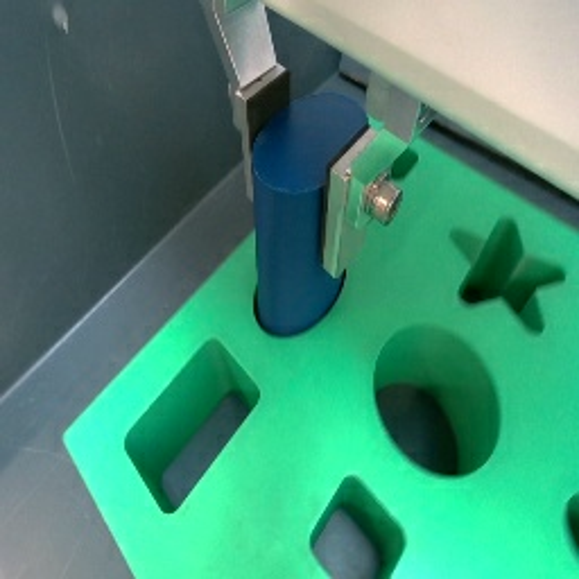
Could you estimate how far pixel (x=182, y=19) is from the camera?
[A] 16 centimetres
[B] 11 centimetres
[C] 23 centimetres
C

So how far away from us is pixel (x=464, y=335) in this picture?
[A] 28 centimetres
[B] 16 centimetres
B

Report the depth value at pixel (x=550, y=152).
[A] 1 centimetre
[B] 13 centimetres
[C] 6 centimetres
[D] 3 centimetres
C

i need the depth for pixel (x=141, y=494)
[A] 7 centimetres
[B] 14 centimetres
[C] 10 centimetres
B

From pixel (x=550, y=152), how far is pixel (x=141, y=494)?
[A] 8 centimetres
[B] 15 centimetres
B

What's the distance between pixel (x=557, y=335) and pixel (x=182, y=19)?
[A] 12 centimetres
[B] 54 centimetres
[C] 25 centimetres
C

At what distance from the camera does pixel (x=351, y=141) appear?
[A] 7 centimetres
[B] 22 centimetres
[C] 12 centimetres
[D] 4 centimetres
C

